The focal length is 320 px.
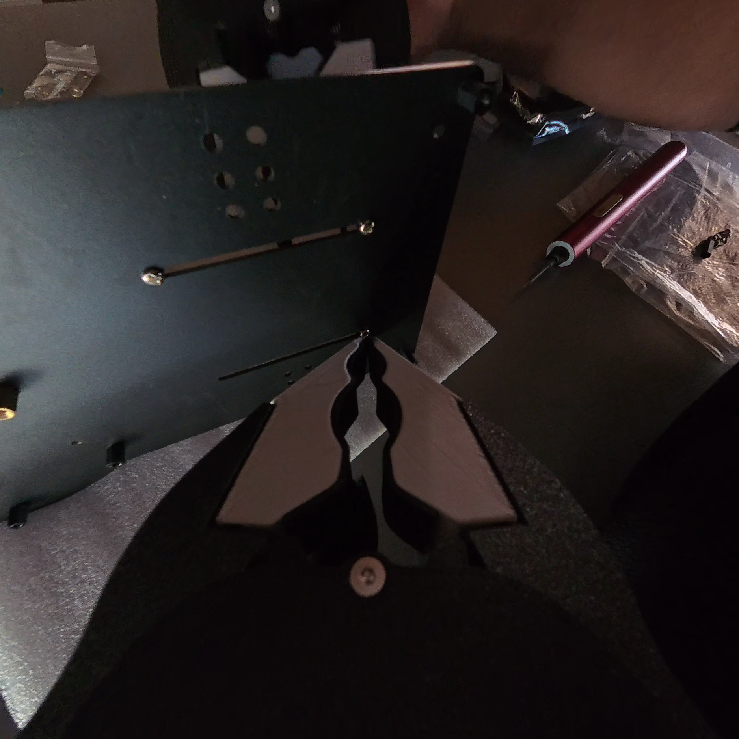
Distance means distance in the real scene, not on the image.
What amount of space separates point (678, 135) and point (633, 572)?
367 mm

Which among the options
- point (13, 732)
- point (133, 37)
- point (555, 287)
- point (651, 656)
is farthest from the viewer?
point (133, 37)

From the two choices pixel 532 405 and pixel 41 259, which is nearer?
pixel 41 259

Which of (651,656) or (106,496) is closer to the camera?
(651,656)

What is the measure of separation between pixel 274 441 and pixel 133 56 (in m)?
0.389

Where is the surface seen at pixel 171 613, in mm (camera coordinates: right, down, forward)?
(-30, 36, 47)

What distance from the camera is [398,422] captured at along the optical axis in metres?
0.098

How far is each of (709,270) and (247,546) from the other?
33.6 cm

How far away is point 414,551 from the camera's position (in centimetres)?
15.6

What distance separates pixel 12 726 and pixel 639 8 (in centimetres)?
46.5

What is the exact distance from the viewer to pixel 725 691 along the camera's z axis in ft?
0.378

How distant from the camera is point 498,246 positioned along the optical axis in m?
0.228

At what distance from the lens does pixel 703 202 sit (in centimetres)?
25.4

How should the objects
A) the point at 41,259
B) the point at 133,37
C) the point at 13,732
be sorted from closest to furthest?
1. the point at 41,259
2. the point at 13,732
3. the point at 133,37

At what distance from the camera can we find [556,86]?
232 mm

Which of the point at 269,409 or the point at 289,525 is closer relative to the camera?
the point at 289,525

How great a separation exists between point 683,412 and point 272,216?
0.250 metres

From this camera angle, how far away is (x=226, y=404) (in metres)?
0.152

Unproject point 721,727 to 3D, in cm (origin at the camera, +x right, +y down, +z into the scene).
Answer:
(12.9, 13.2, 11.5)

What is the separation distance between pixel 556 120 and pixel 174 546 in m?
0.360

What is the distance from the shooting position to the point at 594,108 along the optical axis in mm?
240

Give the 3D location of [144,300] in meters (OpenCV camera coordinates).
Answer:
(-0.067, -0.020, 0.095)

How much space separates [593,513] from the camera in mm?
167
